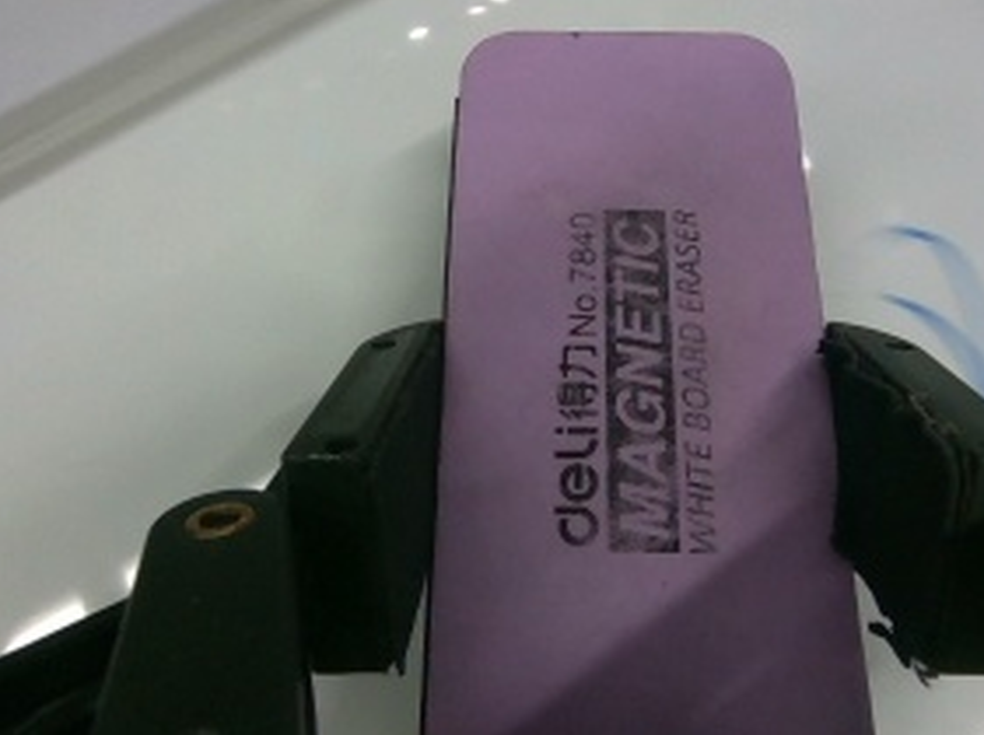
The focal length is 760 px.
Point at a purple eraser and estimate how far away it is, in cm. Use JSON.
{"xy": [646, 649], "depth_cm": 7.8}
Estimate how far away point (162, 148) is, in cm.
14.7
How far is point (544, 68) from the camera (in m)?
0.100
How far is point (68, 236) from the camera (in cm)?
14.1
